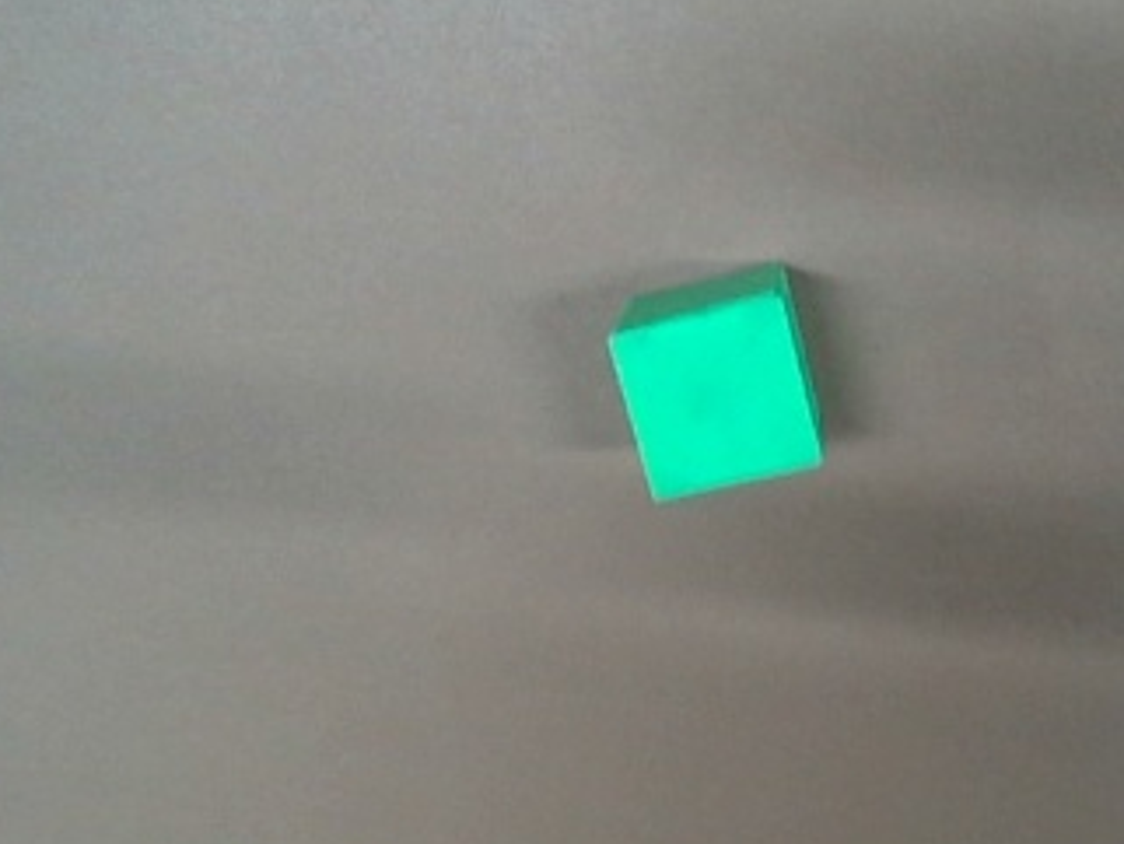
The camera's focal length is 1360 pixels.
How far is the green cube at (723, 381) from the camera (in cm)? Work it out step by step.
Real size ≈ 3.6 cm
Edges: (623, 403), (811, 362)
Size in the image = √((811 − 623)² + (403 − 362)²) = 192 px
Distance from the camera = focal length × real size ÷ size in the image = 1360 × 3.6 ÷ 192 = 25.5 cm
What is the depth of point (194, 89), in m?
0.280
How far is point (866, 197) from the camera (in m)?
0.279
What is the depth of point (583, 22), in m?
0.272
